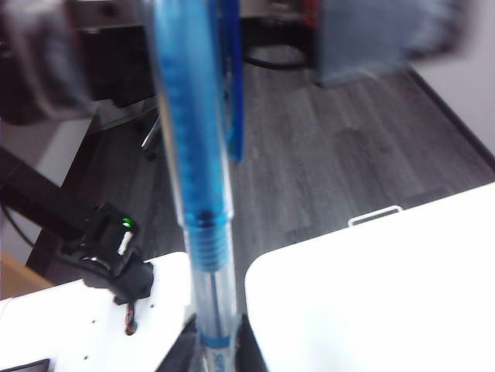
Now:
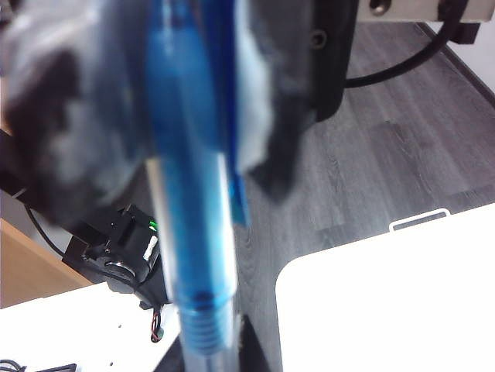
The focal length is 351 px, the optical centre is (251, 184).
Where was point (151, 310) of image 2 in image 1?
[125, 305]
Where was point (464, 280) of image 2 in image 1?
[414, 266]
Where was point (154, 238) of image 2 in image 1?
[128, 234]
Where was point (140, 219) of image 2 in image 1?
[114, 216]
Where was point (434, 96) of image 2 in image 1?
[392, 105]
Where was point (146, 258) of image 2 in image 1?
[120, 253]
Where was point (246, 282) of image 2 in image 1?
hidden
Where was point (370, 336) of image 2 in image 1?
[332, 319]
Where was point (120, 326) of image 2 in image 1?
[93, 322]
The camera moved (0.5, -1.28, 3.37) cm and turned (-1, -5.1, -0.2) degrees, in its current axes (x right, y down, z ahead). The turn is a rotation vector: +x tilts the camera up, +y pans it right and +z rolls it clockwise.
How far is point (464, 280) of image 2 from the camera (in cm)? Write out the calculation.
Same point in image 1: (414, 266)
Lens distortion: small
With the camera's turn undone = (414, 266) rotated by (1, 5.1, 0.2) degrees = (453, 264)
Shift in y = 264 - 280 = -16 px
Pixels from centre = 264 - 184 = 80 px
Depth = (focal length * move down - pixels from centre * move ahead) / shift = (351 * (-1.28) - 80 * 3.37) / (-16) = (-449.28 - 269.6) / (-16) = -718.88 / (-16) = 44.9 cm
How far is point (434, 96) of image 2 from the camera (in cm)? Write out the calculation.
Same point in image 1: (392, 105)
Lens distortion: small
With the camera's turn undone = (392, 105) rotated by (1, 5.1, 0.2) degrees = (431, 96)
Shift in x = 431 - 434 = -3 px, too small to triangulate
Depth by eye: about 168.8 cm
